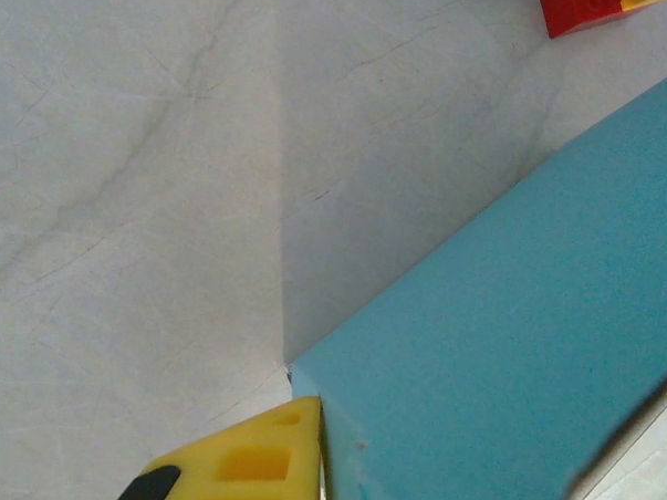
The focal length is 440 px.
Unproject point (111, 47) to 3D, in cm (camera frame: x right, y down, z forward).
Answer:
(-8.9, -8.1, 17.2)

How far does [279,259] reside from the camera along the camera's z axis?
19.7cm

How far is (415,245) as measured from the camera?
0.723 feet

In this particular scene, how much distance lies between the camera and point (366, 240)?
0.211m

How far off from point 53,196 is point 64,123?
0.029 meters

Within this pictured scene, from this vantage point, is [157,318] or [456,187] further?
[456,187]

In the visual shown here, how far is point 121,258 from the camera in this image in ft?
0.575

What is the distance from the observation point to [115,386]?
0.176m

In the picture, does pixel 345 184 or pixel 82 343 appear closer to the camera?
pixel 82 343

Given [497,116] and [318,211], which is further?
[497,116]

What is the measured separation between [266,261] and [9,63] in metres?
0.124

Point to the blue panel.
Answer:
(510, 320)

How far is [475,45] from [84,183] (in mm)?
200

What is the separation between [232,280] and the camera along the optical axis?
0.191m

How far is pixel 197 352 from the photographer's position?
186 millimetres

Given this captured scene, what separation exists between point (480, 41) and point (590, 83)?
3.10 inches

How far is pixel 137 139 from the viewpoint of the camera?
176mm

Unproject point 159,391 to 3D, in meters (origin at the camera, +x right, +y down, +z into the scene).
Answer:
(-0.074, 0.060, 0.182)
